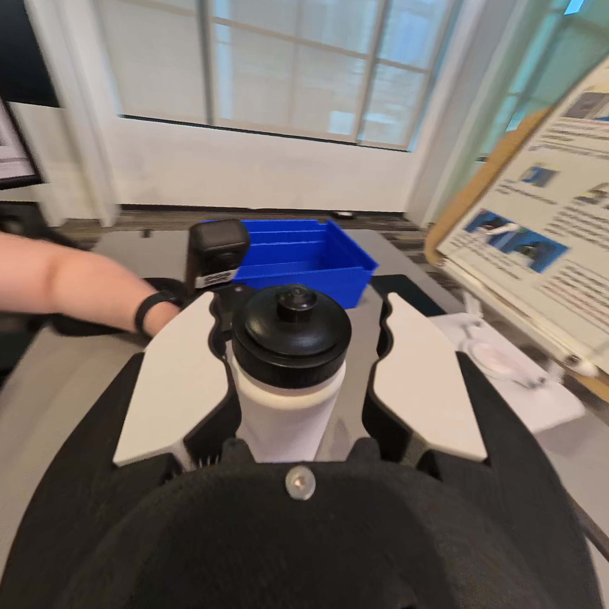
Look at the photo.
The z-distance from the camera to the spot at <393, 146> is 3.00 m.
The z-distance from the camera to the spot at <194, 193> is 2.61 m.
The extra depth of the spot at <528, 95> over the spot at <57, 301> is 2.76 m.
